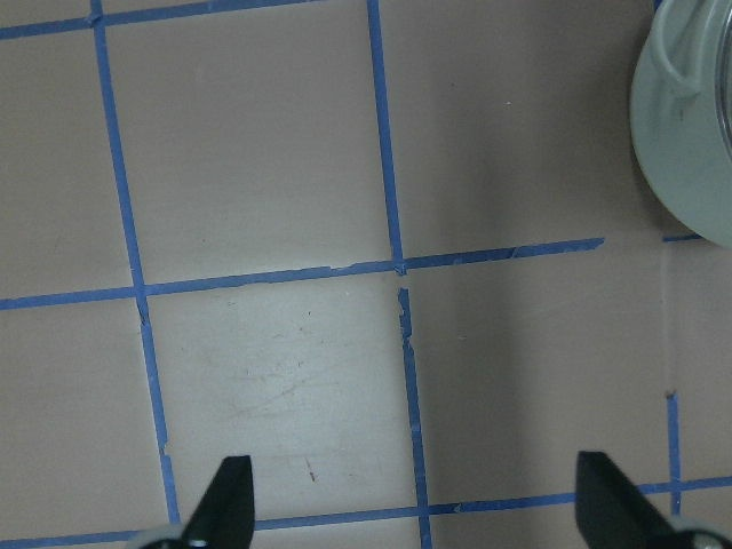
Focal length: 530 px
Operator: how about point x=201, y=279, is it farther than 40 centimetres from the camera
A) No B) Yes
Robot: B) Yes
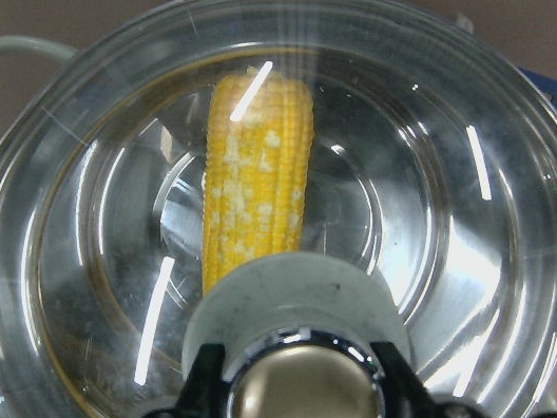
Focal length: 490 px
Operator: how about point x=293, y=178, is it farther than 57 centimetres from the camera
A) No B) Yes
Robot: A) No
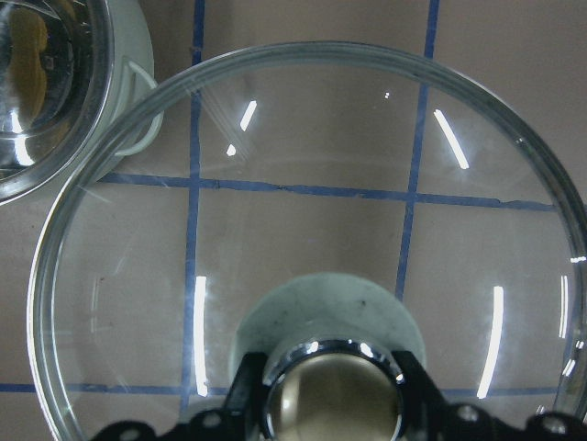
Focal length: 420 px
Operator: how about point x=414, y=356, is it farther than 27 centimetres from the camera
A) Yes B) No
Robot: B) No
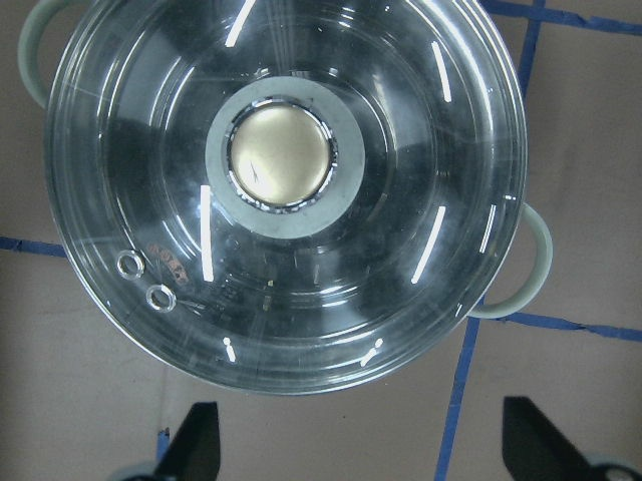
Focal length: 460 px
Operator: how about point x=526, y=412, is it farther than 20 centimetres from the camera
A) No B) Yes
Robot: A) No
